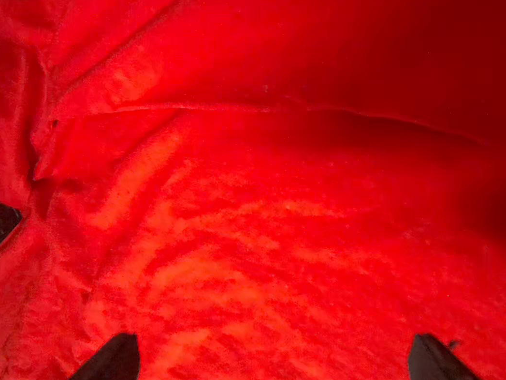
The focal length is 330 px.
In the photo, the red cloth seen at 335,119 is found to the right of the gripper.
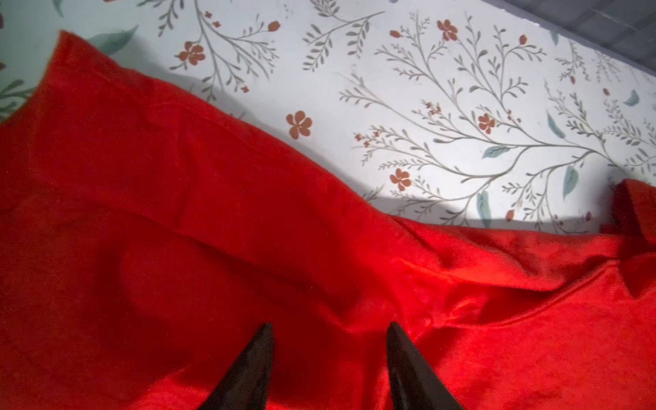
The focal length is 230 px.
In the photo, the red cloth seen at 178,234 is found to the left of the gripper.
